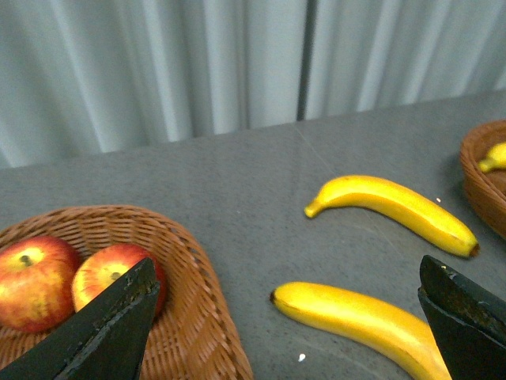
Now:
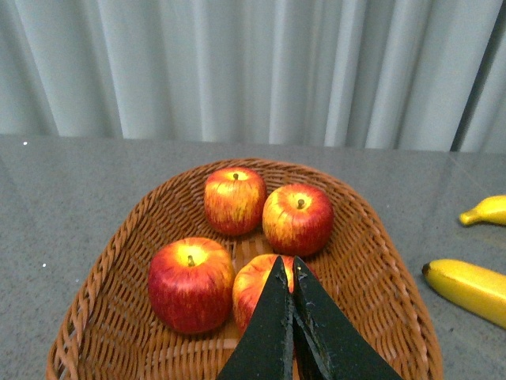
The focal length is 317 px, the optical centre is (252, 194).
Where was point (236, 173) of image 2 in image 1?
[24, 254]
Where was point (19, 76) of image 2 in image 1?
out of view
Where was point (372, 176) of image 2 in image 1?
[222, 174]
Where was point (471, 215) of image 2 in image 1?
[314, 207]
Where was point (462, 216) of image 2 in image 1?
[307, 210]
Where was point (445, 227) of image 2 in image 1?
[293, 224]
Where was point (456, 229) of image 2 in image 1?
[304, 224]
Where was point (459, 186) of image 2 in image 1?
[305, 165]
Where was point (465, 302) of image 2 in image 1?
[310, 324]
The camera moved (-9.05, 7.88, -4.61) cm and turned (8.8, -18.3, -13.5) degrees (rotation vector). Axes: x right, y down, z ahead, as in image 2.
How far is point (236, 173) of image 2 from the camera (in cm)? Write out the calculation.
Match in image 1: (24, 254)
Lens distortion: small
With the camera's turn undone = (24, 254) rotated by (-8.8, 18.3, 13.5) degrees = (137, 255)
Disparity in x = 137 − 236 = -99 px
Pixels from centre = 137 − 252 = -115 px
Depth = (focal length × move right − pixels from centre × move ahead) / disparity = (317 × (-9.05) − (-115) × (-4.61)) / (-99) = (-2868.85 − 530.15) / (-99) = -3399 / (-99) = 34.3 cm
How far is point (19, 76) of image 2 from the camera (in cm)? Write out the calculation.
Match in image 1: out of view, so can't triangulate
Depth by eye ≈ 62.1 cm
